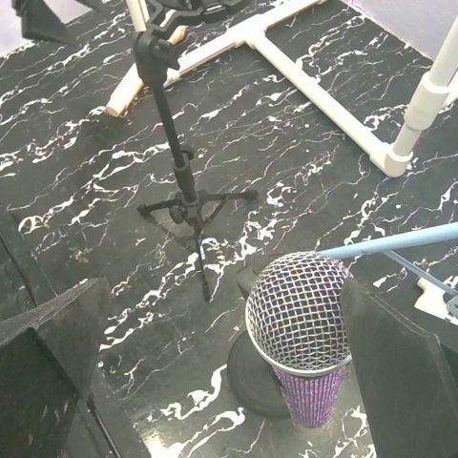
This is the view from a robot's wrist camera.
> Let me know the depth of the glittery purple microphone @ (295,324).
Approximately 15.7 cm.
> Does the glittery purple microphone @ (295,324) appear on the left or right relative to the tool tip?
Right, no doubt.
